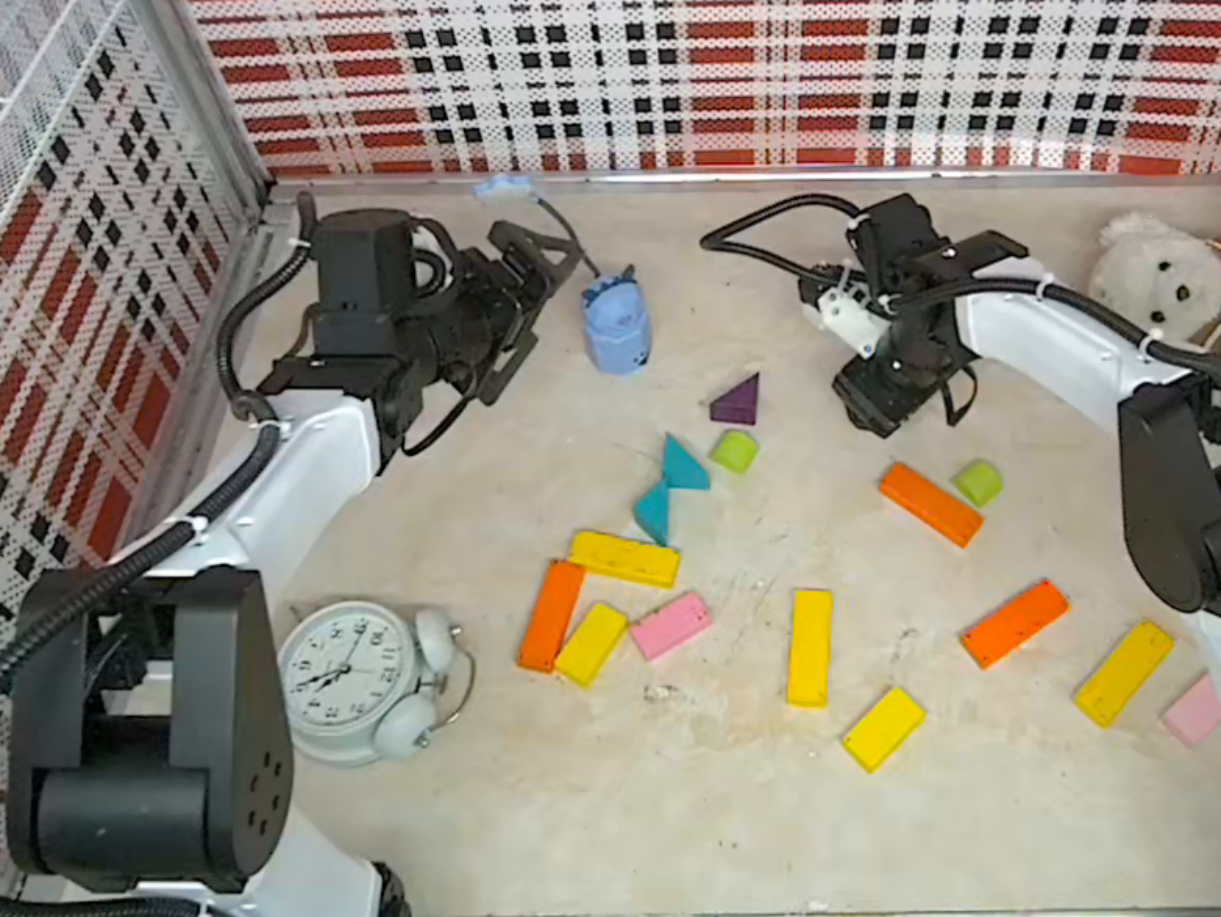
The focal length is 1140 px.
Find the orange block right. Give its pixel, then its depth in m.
(998, 633), 0.908 m
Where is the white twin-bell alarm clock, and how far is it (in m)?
(366, 686), 0.847 m
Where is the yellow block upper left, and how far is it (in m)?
(645, 564), 0.942 m
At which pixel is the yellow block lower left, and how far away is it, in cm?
(600, 631), 90.9 cm
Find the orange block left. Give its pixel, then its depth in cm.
(559, 592), 93.5 cm
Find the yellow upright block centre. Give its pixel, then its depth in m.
(812, 683), 0.881 m
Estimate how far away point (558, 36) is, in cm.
115.1
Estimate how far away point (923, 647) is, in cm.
90.8
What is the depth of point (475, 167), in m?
1.278
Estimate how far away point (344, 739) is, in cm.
82.9
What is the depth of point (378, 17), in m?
1.118
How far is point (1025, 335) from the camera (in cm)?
71.2
